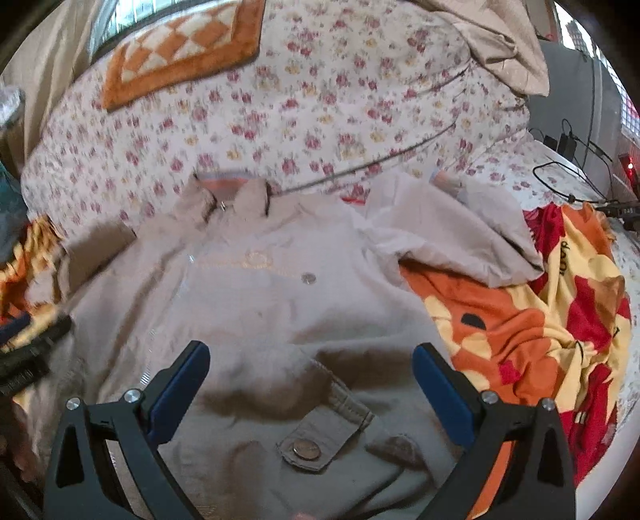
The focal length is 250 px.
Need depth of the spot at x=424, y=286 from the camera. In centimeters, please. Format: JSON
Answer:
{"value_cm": 22.4}
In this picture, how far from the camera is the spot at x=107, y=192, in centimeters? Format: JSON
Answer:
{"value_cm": 39.0}
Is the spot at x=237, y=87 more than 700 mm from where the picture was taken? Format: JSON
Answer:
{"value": false}
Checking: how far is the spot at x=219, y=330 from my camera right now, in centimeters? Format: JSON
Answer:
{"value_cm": 18.9}
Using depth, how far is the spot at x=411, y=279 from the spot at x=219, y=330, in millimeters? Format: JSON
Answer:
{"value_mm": 185}
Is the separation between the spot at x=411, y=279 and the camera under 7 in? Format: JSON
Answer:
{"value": false}
